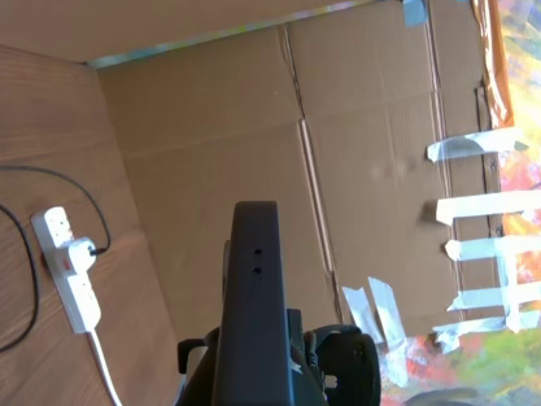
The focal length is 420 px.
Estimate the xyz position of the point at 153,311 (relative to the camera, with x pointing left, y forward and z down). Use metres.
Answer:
(0.280, 0.997, 0.262)

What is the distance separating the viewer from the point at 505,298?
1.055m

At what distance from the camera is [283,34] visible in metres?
0.927

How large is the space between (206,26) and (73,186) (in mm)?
399

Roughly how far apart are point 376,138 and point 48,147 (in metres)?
0.676

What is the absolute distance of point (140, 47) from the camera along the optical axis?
88.2cm

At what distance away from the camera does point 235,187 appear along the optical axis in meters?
1.008

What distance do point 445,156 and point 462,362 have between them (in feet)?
1.805

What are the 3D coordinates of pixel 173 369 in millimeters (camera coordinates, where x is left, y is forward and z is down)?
(245, 1041, 418)

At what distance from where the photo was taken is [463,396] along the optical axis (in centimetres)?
112.6

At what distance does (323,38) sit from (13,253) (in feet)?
2.391

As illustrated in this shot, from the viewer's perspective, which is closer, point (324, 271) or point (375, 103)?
point (375, 103)

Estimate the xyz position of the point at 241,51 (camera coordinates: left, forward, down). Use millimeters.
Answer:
(64, 938, -334)

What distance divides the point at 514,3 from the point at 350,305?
76.6 centimetres

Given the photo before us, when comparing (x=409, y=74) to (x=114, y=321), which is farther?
(x=409, y=74)

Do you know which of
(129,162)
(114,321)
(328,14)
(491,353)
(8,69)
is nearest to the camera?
(8,69)

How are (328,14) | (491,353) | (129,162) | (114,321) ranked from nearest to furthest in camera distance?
(114,321)
(328,14)
(129,162)
(491,353)

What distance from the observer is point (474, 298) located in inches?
41.64

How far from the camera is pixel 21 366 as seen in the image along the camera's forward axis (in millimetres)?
537

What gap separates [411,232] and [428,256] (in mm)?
75

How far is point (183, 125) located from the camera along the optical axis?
979 mm

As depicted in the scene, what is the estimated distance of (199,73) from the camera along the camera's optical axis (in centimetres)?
95.1

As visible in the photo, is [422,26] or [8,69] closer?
[8,69]
